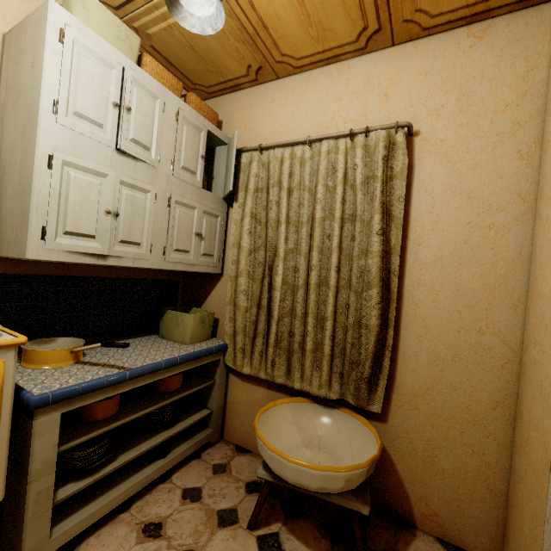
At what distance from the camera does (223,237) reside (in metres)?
2.29

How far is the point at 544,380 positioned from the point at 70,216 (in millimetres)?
2198

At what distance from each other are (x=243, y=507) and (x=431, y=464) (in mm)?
1127

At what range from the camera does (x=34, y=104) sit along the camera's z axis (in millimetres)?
1201

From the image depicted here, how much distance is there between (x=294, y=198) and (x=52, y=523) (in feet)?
7.06

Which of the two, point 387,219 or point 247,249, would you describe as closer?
point 387,219

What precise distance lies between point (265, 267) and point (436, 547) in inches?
74.9

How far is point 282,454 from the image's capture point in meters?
1.28

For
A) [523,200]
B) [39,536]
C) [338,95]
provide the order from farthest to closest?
[338,95] > [523,200] > [39,536]

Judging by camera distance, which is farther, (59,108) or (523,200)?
(523,200)

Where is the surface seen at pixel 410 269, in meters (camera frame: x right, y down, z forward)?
(0.82, -0.04, 1.68)

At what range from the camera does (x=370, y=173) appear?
168cm

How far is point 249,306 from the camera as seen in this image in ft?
7.00

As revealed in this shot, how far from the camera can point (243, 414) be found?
7.22 feet

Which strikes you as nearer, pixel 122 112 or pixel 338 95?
pixel 122 112

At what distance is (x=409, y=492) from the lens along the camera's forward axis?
5.35ft

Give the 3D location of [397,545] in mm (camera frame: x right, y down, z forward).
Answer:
(656, 1452, 1482)

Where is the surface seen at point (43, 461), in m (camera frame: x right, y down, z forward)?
(-0.98, 0.78, 1.16)

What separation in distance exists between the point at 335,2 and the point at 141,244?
175 cm

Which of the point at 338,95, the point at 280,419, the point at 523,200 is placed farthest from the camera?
the point at 338,95

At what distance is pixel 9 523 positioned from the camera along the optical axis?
1.17 metres

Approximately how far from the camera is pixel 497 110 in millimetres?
1508

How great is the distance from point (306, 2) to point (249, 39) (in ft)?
1.47
